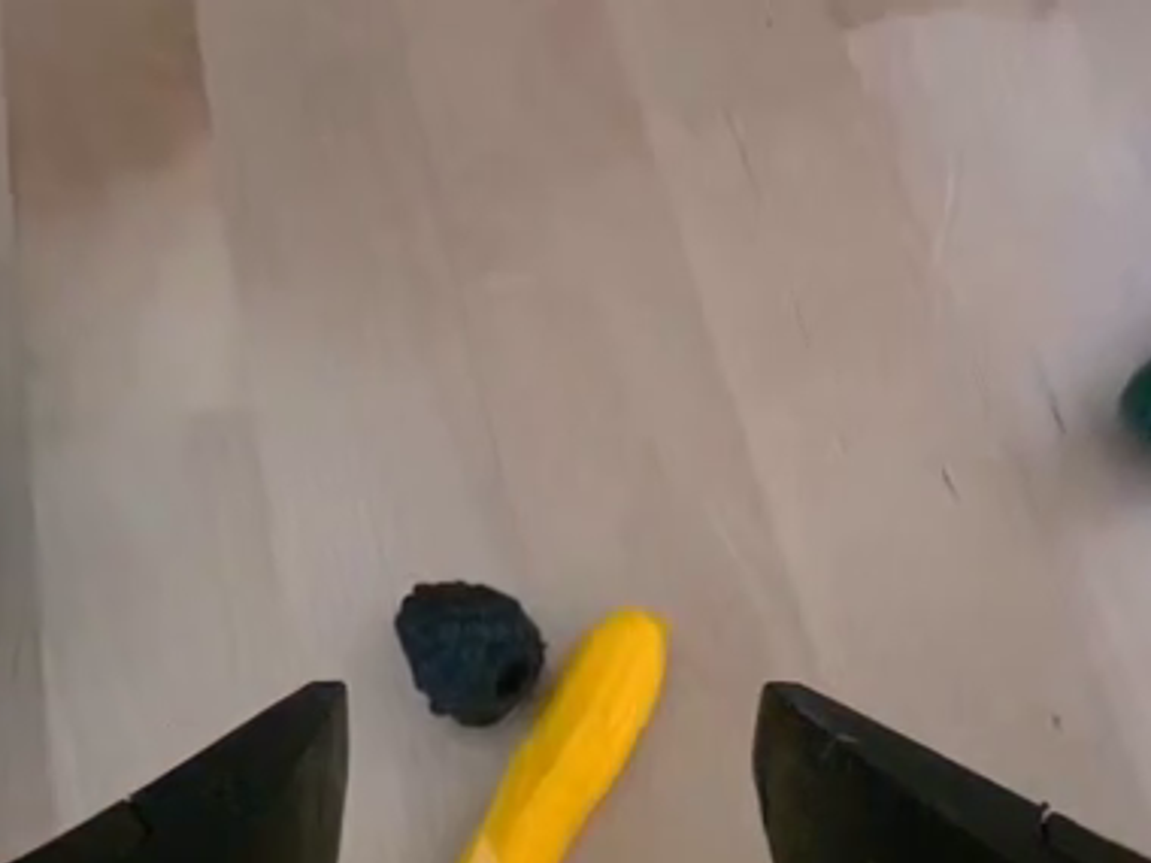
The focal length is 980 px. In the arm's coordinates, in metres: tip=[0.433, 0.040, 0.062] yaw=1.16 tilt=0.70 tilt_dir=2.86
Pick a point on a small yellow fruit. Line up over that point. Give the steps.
Small yellow fruit: pixel (570, 758)
Where the gripper would land: (569, 780)
Gap right in the picture ≈ 0.000 m
Gap up in the picture ≈ 0.003 m
Picture right, in the arm's axes = (cos(yaw), sin(yaw)) = (cos(1.16), sin(1.16)) = (0.399, 0.917)
Picture up, in the arm's axes = (-sin(yaw), cos(yaw)) = (-0.917, 0.399)
Move = gap right × picture right + gap up × picture up = 0.000 × (0.399, 0.917) + 0.003 × (-0.917, 0.399) = (-0.003, 0.001) m
Goal = tip + move = (0.433, 0.040) + (-0.003, 0.001) = (0.430, 0.041) m
Length of the move = √((-0.003)² + 0.001²) = 0.003 m
Lined up before moving (within 0.02 m)? 0.003 < 0.02, so yes
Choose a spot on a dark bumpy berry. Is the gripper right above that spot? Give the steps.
Dark bumpy berry: pixel (471, 637)
Where the gripper would land: (569, 780)
Gap right in the picture ≈ -0.015 m
Gap up in the picture ≈ 0.022 m
Picture right, in the arm's axes = (cos(yaw), sin(yaw)) = (cos(1.16), sin(1.16)) = (0.399, 0.917)
Picture up, in the arm's axes = (-sin(yaw), cos(yaw)) = (-0.917, 0.399)
Move = gap right × picture right + gap up × picture up = -0.015 × (0.399, 0.917) + 0.022 × (-0.917, 0.399) = (-0.026, -0.005) m
Goal = tip + move = (0.433, 0.040) + (-0.026, -0.005) = (0.407, 0.035) m
Length of the move = √((-0.026)² + (-0.005)²) = 0.026 m
Lined up (within 0.02 m)? 0.026 ≥ 0.02, so no
